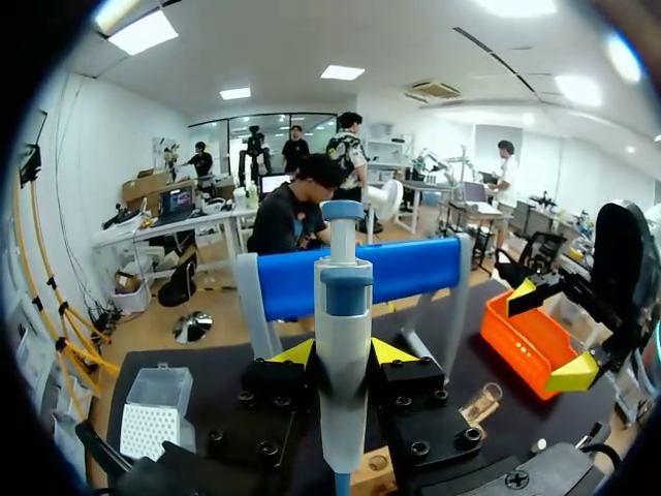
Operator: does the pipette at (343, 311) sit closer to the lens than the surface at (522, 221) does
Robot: yes
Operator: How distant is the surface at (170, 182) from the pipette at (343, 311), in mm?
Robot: 4747
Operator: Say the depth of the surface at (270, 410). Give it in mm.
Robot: 60
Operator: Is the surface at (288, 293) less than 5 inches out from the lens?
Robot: no
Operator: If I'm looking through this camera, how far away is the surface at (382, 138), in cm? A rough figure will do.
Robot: 416
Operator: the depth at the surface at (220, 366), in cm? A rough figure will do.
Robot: 36
